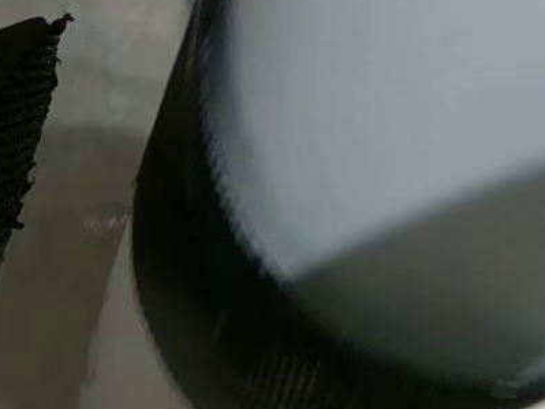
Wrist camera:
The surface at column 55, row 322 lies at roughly 26 centimetres from the camera.
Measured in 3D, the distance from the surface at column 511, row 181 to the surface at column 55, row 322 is 21 centimetres.
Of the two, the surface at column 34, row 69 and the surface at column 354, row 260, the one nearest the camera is the surface at column 354, row 260.
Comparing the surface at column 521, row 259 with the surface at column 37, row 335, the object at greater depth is the surface at column 37, row 335.
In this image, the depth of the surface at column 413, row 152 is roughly 6 centimetres.
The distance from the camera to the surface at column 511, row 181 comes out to 6 centimetres.
